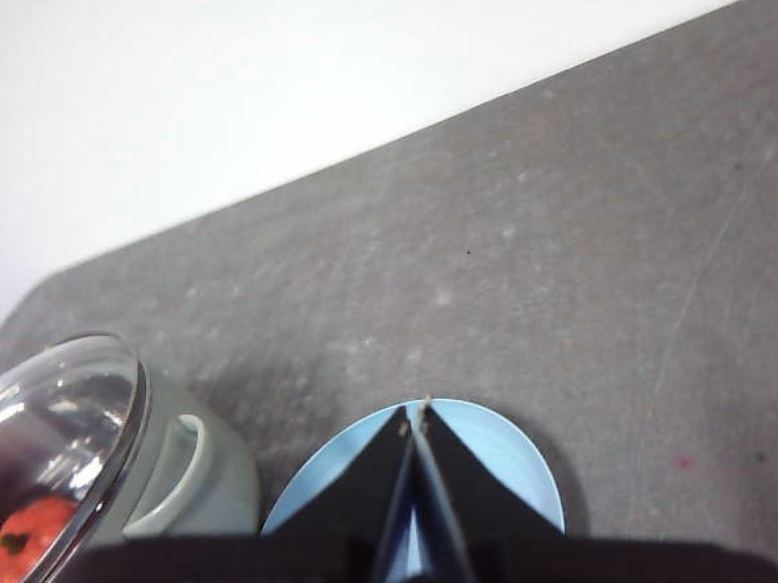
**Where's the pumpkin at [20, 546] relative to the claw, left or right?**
left

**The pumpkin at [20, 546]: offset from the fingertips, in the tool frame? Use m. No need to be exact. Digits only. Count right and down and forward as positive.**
(-0.24, 0.19, 0.17)

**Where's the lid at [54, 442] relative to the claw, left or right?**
left

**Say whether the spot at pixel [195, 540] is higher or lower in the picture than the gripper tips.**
lower

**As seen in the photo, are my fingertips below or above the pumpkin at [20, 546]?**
above

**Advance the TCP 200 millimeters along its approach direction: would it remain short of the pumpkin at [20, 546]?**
no

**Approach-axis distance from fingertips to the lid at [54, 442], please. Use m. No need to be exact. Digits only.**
0.26

